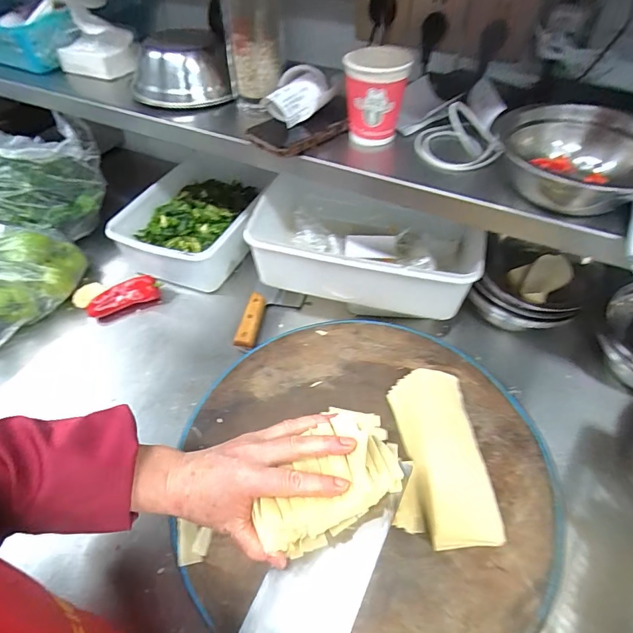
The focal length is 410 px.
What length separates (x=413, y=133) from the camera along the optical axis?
1.711 feet

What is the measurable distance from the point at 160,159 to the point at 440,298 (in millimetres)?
1014

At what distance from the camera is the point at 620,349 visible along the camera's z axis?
0.576m

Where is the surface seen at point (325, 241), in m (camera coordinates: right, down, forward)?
(0.014, -0.120, 0.655)

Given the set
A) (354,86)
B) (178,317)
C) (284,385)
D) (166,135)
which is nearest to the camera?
(354,86)

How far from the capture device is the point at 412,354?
0.556 m

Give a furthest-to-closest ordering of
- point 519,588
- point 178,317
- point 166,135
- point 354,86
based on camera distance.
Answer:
point 178,317, point 166,135, point 354,86, point 519,588

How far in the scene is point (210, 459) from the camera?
0.335 metres

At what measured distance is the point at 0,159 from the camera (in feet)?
2.468

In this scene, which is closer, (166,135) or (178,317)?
(166,135)

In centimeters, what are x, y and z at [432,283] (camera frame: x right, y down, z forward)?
(14.7, -4.2, 51.7)

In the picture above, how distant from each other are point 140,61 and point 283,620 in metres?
0.776

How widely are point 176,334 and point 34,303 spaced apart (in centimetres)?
24.2

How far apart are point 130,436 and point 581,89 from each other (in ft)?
2.101

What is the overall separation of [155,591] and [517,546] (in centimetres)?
37.9

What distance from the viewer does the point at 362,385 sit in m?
0.524

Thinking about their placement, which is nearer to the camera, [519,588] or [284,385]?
[519,588]

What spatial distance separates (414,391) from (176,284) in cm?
48.2

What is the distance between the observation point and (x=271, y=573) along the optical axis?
0.327 m

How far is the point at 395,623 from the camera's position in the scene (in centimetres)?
36.5

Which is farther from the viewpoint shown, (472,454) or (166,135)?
(166,135)

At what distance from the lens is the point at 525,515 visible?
0.421 meters

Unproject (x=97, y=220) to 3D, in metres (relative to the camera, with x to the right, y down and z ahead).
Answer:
(-0.455, -0.200, 0.851)
